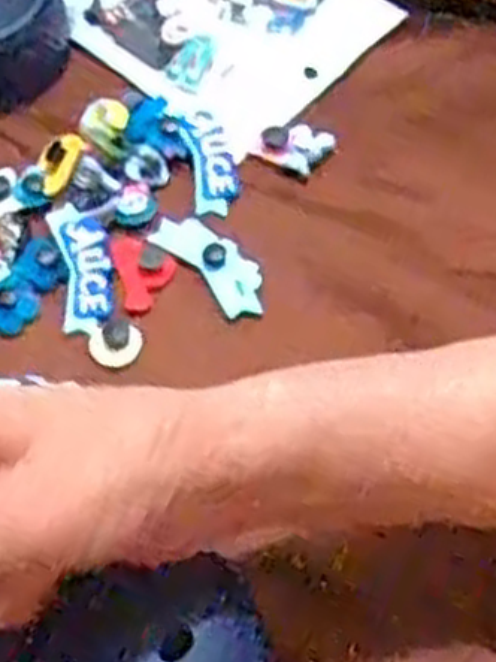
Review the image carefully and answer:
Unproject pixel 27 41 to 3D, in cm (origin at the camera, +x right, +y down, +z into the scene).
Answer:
(-10.5, -13.8, 56.3)

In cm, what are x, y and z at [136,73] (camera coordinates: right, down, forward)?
(-5.3, -12.3, 56.7)

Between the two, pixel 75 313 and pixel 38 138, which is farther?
pixel 38 138

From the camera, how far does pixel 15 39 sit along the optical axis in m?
0.560

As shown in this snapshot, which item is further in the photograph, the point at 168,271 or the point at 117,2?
the point at 117,2

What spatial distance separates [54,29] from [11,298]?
15.8 centimetres

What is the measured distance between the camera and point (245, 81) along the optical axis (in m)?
0.548

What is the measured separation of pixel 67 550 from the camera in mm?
310

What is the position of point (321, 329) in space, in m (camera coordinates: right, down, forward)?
(0.030, -0.001, 0.486)

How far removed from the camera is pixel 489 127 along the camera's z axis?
0.535m

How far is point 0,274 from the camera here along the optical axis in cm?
49.8

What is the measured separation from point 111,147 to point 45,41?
8.4 centimetres

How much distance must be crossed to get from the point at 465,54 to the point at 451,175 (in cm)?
7.1

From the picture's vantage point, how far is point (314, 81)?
1.814 feet

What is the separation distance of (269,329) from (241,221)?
0.189 ft

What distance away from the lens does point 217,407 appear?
13.00 inches

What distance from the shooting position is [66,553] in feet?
1.016

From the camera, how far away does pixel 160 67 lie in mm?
565

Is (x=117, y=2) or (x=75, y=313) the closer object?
(x=75, y=313)

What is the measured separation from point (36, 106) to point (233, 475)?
0.997 feet

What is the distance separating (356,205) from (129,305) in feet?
0.356
